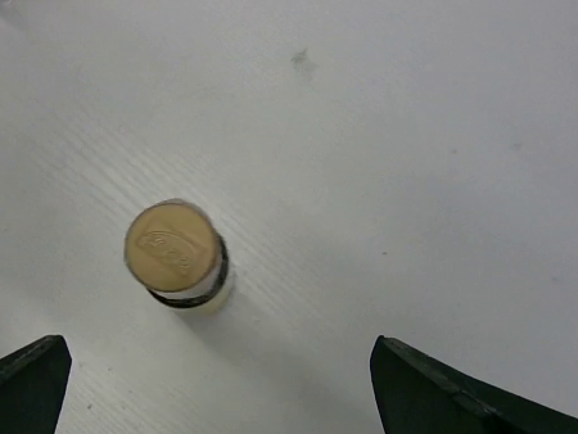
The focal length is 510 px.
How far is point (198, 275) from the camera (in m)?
0.144
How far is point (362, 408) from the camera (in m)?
0.291
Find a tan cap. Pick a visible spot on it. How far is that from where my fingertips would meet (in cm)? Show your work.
Where the fingertips would meet: pixel (216, 346), depth ≈ 14.9 cm
Tan cap: pixel (171, 244), depth ≈ 14.5 cm
Forward = object depth - fingertip depth = 14.5 - 14.9 = -0.4 cm
Right of the fingertips ≈ -1.3 cm
Down from the fingertips ≈ -3.0 cm
Straight-line distance = sqrt(forward^2 + right^2 + down^2) = sqrt((-0.4)^2 + (-1.3)^2 + (-3.0)^2) = 3.3 cm
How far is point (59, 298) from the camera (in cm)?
29.8
